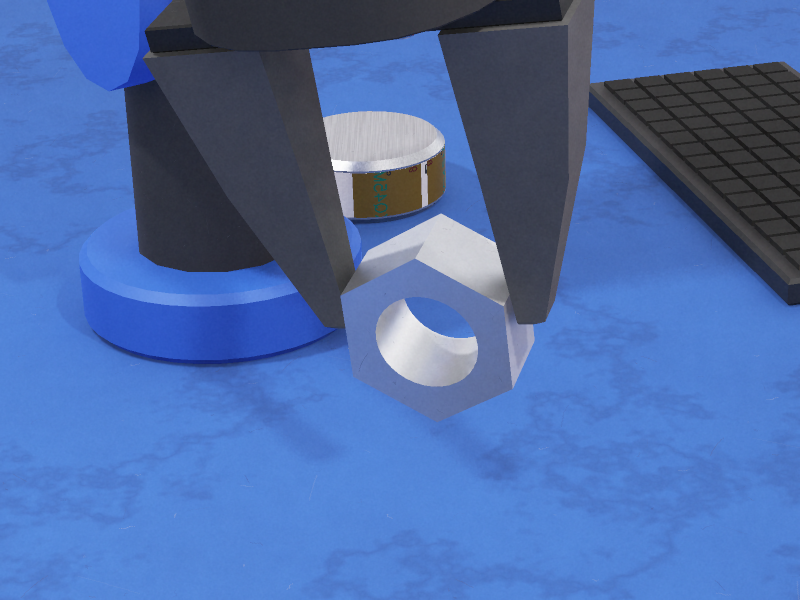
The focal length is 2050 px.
**So which is further, the can at (385, 164) or the nut at (418, 351)?**
can

**Pixel (503, 261) is how far from the camera (inches)?**
17.8

**Need depth of pixel (409, 126) from the camera. Report lengths in inches.**
43.8

**8 inches: is pixel (474, 383) farther than that from the camera?**
yes

**What's the z-distance of pixel (794, 21) from the camera (inches)?**
54.1

**Pixel (413, 133) and pixel (298, 96): which is further from the camera?**
pixel (413, 133)

**How far into the scene is pixel (129, 193), counting from the camera (inches)?**
44.5

**Calculate the distance from the nut at (418, 351) to the can at (385, 164). Report lengths in inches.**
23.3

